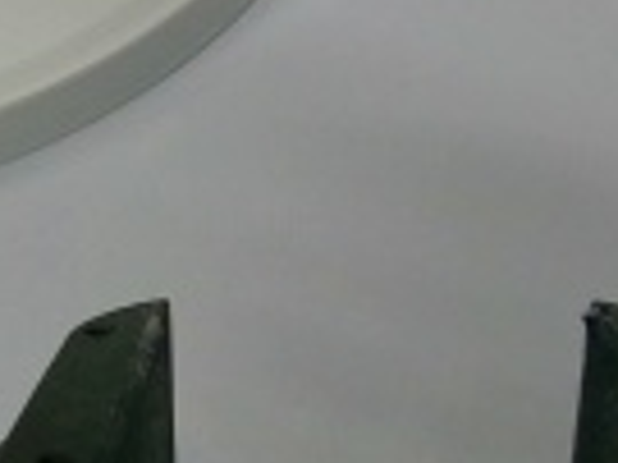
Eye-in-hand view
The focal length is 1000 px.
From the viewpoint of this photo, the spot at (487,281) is 6.2 inches away.
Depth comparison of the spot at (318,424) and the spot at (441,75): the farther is the spot at (441,75).
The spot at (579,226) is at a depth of 6.5 inches.
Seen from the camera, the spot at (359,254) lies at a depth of 6.4 inches.
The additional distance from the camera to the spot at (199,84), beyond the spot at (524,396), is 1.8 inches.
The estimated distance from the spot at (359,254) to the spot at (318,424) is 1.2 inches.
